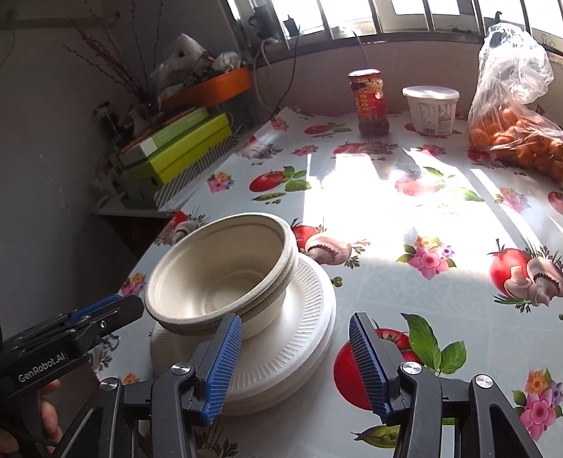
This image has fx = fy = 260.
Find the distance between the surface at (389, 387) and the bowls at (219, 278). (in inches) 8.0 inches
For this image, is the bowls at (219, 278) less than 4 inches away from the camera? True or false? False
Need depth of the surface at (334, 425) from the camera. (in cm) 13.5 centimetres
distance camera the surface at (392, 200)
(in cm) 30.0 centimetres
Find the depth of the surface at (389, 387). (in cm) 6.4 centimetres
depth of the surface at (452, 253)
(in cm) 21.0 centimetres
